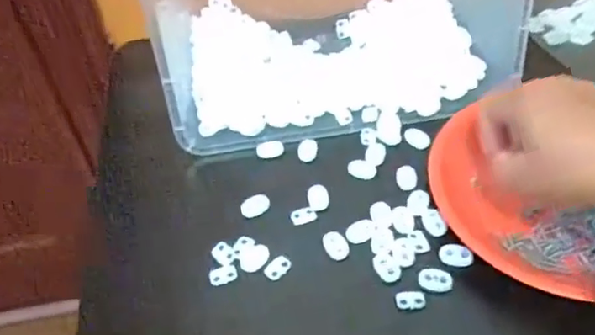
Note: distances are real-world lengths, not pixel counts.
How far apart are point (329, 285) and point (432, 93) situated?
20.4cm

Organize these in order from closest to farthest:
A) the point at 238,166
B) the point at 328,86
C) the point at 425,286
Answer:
the point at 425,286 → the point at 238,166 → the point at 328,86

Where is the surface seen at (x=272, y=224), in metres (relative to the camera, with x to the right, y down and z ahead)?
(-0.019, 0.043, 0.433)

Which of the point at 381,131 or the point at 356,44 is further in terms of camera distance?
the point at 356,44

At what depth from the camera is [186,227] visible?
0.429 meters

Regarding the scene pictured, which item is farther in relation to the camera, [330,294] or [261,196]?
[261,196]

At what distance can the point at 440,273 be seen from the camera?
0.388 m

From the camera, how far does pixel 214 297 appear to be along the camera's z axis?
15.56 inches

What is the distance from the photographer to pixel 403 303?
0.379m

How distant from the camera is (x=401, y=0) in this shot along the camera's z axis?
56.9cm

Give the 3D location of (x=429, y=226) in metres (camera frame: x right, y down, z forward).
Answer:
(0.097, 0.043, 0.416)

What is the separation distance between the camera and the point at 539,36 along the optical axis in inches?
22.00

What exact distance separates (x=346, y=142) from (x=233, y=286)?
15.9 cm

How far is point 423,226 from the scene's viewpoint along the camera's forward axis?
417mm

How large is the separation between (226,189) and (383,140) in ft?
0.456

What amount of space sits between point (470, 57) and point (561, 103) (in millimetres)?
168

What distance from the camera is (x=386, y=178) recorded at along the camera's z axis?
1.484 feet

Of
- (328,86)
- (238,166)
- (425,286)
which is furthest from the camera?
(328,86)

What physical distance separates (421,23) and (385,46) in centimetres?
4.2

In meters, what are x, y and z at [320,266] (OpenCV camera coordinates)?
(0.016, 0.070, 0.405)

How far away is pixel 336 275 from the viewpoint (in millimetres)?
401

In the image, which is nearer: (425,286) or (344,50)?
(425,286)

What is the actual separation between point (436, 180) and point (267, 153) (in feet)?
0.475
